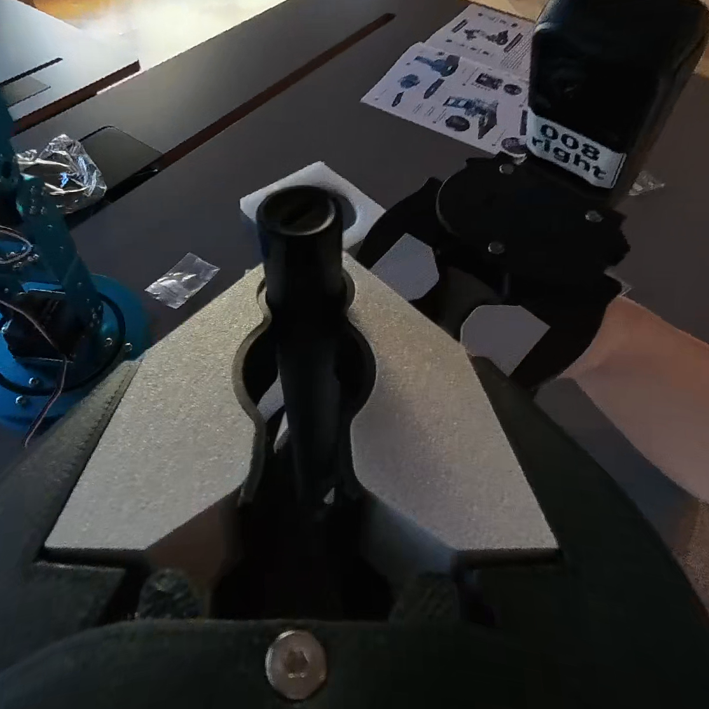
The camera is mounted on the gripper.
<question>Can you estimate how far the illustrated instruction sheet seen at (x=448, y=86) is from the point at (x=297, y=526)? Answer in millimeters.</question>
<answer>The distance is about 641 mm.</answer>
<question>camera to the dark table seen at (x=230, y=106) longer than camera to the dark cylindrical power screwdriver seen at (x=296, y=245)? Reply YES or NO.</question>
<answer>YES</answer>
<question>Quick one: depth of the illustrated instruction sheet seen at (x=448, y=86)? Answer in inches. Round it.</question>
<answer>Its depth is about 28 in.</answer>
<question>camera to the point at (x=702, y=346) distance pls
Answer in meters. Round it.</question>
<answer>Maybe 0.32 m.</answer>
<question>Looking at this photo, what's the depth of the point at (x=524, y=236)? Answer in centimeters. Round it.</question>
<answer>Its depth is about 21 cm.</answer>
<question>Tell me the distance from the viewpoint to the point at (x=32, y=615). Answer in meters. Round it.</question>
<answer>It's roughly 0.06 m from the lens.</answer>
